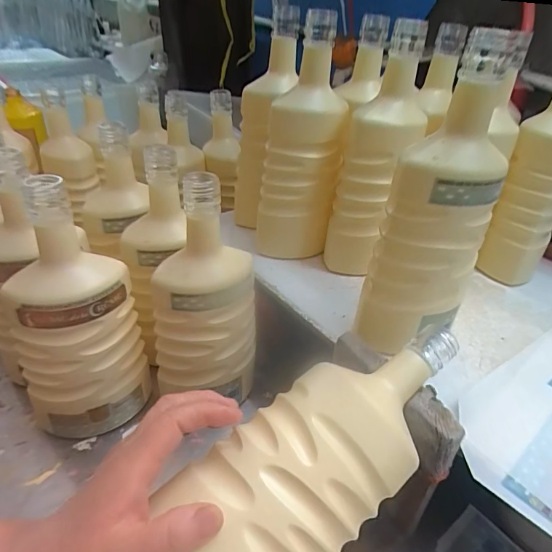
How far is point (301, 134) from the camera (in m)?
0.424
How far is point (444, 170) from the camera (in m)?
0.296
